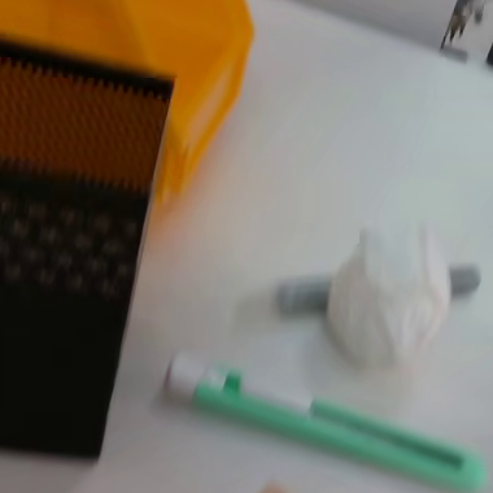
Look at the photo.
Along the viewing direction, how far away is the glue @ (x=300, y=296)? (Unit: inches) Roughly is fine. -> 14 inches.
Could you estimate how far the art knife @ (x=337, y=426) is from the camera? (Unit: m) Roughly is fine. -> 0.30 meters.
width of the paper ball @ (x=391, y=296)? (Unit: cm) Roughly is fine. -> 5 centimeters.
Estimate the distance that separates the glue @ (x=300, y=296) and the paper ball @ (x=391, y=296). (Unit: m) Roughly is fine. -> 0.05 meters.
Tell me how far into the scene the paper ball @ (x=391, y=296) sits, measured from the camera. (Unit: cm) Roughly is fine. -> 32 centimeters.
